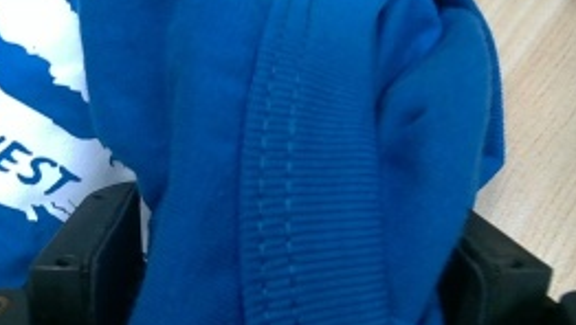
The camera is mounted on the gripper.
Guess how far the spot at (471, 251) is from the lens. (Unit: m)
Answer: 0.074 m.
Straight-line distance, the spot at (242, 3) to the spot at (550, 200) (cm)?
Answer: 11.3 cm.
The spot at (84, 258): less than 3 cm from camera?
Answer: Nope.
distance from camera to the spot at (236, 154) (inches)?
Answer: 2.3 in.
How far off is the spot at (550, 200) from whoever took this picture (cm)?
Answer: 14.1 cm.
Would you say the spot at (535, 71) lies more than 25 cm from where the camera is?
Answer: Nope.
